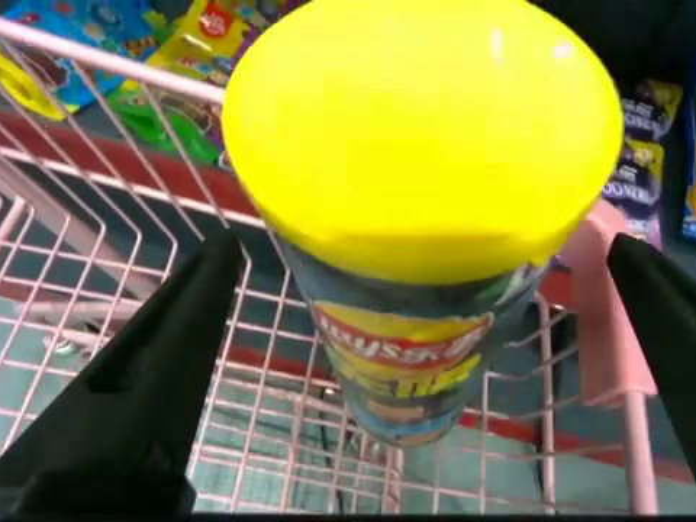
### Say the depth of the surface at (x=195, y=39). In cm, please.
47.0

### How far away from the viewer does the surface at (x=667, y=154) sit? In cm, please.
45.2

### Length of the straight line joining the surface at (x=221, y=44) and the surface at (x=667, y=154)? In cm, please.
45.8

